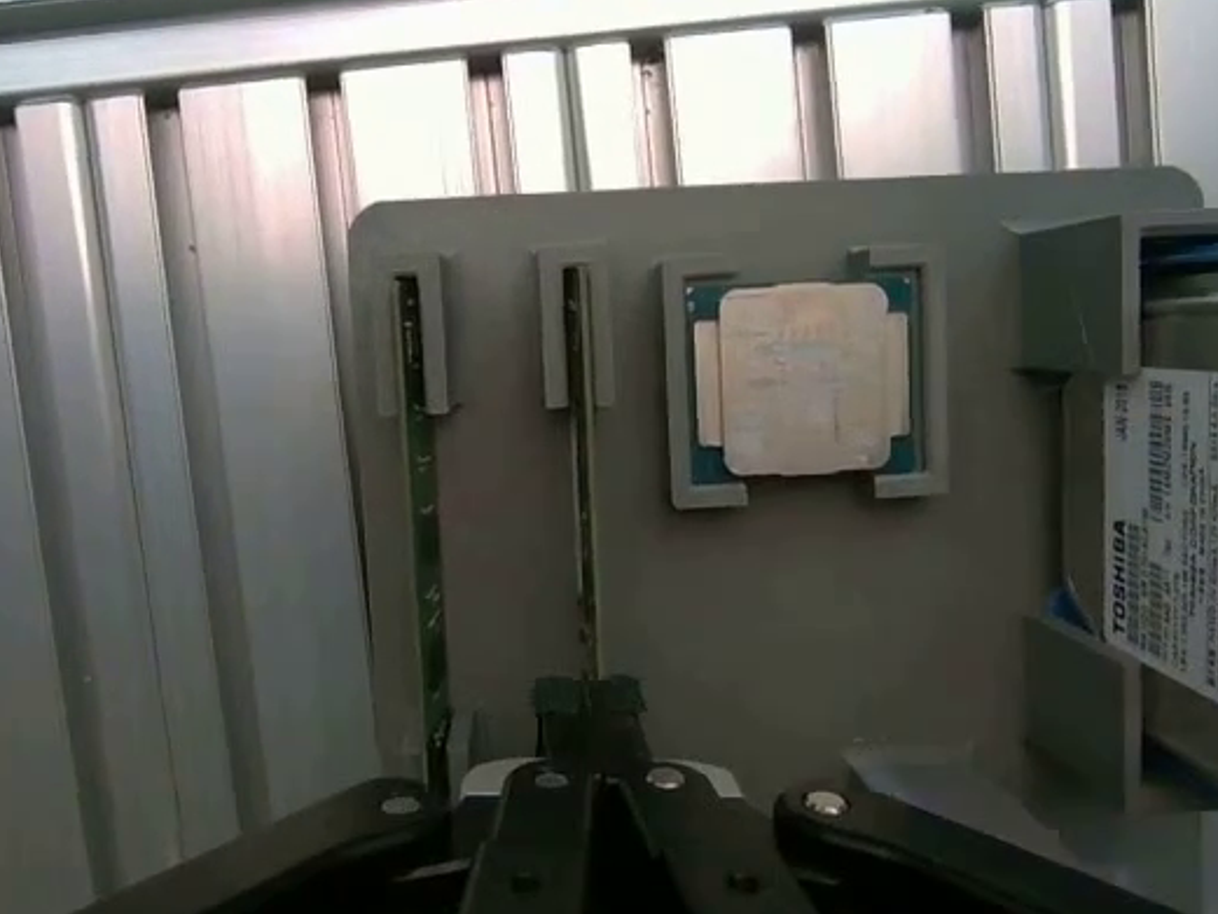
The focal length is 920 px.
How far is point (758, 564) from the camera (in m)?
0.224
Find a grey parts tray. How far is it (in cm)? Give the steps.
Position in the image: (807, 615)
Edges: (364, 506), (1058, 478)
Size in the image = sqrt((1058 - 364)^2 + (506 - 478)^2) = 695 px
Real size ≈ 17.0 cm
Depth = focal length * real size / size in the image = 920 * 17.0 / 695 = 22.5 cm
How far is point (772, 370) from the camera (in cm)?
20.9
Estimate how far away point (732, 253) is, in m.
0.220
